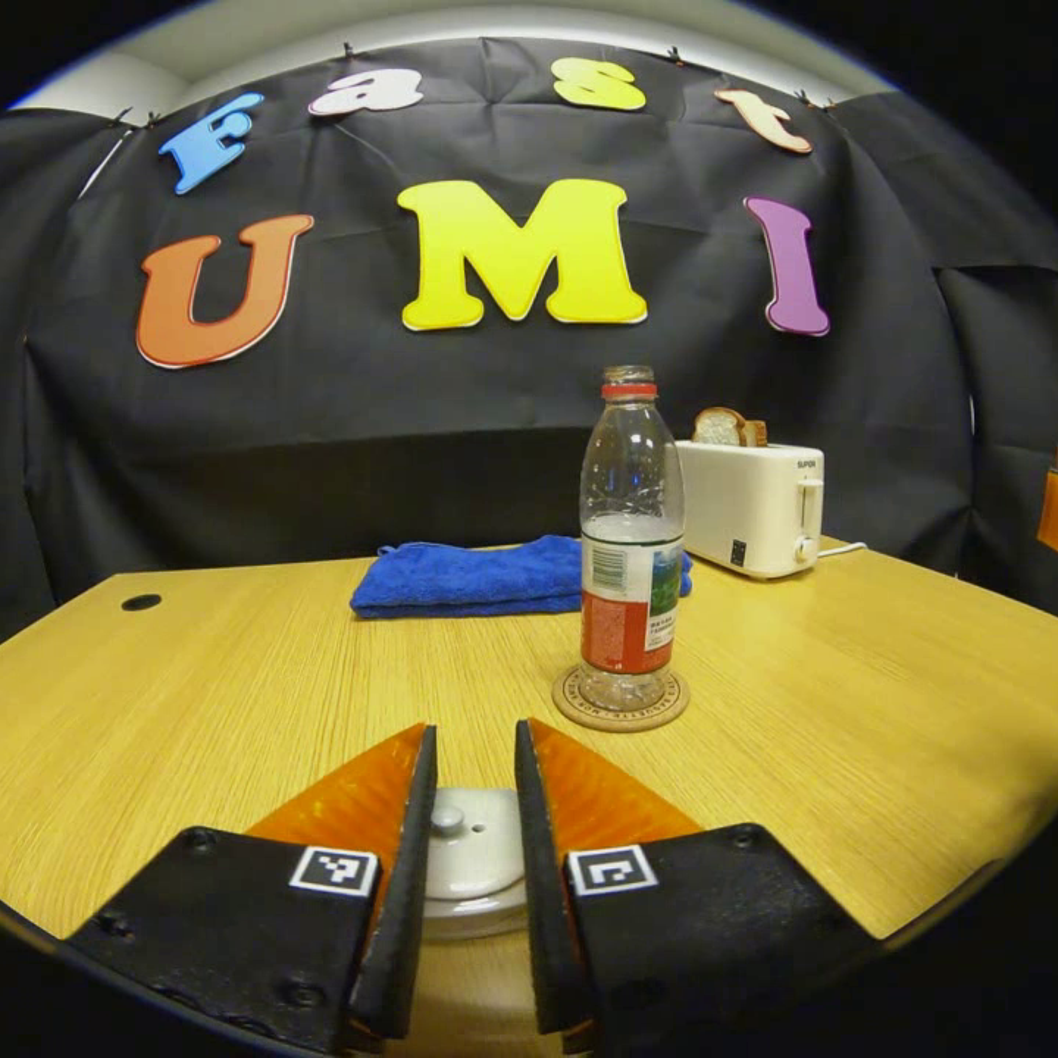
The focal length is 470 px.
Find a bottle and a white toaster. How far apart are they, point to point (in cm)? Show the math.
Bottle: pixel (628, 475), depth ≈ 21.5 cm
White toaster: pixel (753, 487), depth ≈ 41.2 cm
Gap across the image ≈ 20.1 cm
Depth gap = 41.2 - 21.5 = 19.7 cm
Total distance = √(gap across the image² + depth gap²) = √(20.1² + 19.7²) = 28.1 cm
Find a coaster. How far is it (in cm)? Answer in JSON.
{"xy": [647, 717], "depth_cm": 23.8}
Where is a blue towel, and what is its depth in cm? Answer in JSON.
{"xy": [425, 578], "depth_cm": 43.0}
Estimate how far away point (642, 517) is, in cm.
21.7
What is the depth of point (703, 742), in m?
0.211
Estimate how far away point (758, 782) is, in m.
0.171
